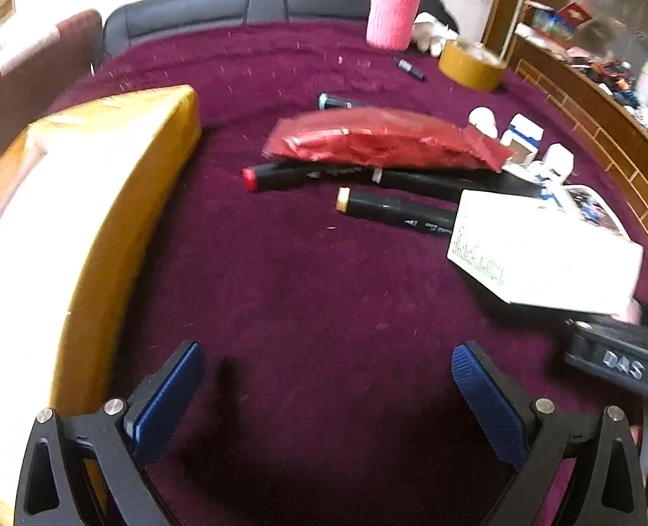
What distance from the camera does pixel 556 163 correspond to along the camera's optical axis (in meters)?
0.199

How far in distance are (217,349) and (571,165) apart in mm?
324

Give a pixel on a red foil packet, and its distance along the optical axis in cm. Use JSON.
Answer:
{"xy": [378, 140], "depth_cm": 16.1}

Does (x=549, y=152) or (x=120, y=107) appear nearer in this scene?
(x=120, y=107)

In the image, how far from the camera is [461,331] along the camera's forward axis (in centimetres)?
14.1

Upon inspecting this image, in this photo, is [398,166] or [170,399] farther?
[398,166]

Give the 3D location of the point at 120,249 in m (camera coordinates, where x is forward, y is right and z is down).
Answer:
(0.122, -0.103, -0.006)

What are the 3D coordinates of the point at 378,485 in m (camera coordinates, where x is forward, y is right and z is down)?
(0.099, 0.023, 0.097)

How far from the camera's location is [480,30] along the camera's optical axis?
1139 millimetres

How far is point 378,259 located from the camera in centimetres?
16.2

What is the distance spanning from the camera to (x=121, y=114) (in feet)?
0.581

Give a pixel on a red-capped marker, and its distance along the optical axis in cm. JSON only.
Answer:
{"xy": [311, 172], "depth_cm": 18.2}

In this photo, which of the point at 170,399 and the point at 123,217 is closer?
the point at 170,399

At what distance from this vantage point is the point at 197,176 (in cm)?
18.8

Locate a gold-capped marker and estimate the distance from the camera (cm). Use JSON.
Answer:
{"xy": [392, 208], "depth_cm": 16.8}

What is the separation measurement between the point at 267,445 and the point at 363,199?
14.0 cm

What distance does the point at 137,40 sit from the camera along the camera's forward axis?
887mm

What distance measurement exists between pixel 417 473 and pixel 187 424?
0.105 meters

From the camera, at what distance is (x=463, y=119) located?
273mm

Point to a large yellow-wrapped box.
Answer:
(92,222)

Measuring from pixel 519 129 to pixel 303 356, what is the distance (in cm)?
27.3
